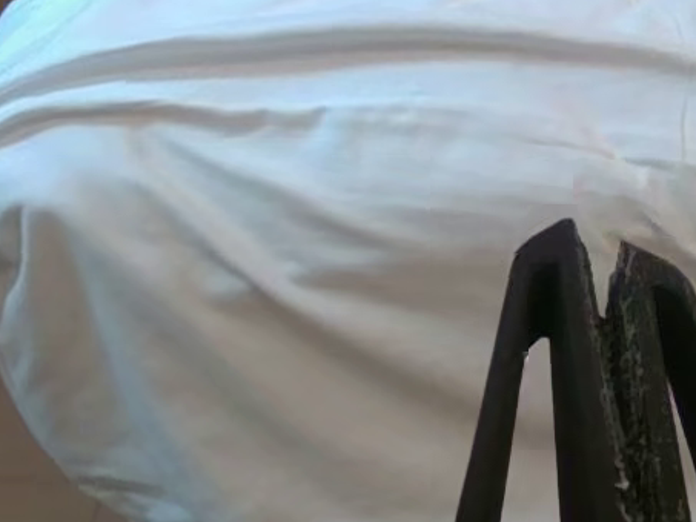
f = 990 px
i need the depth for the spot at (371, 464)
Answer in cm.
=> ~50 centimetres
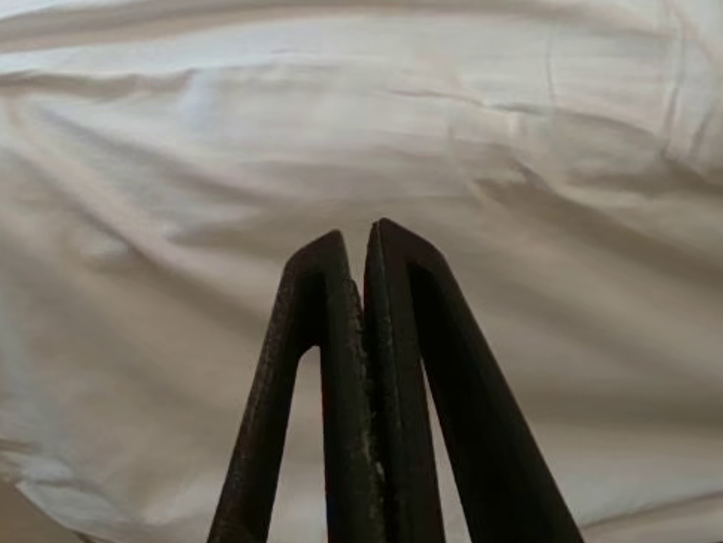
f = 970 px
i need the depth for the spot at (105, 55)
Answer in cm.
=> ~43 centimetres
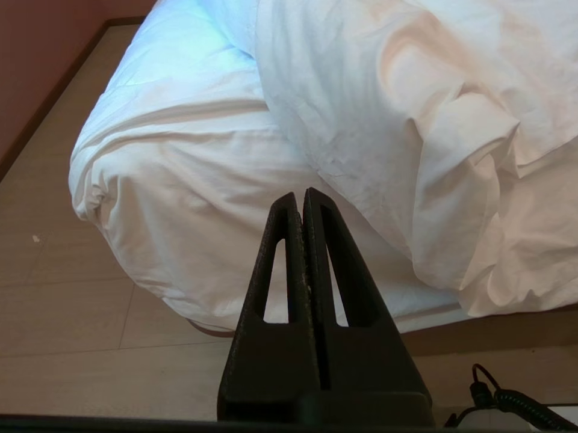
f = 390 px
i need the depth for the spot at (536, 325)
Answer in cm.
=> ~87 centimetres
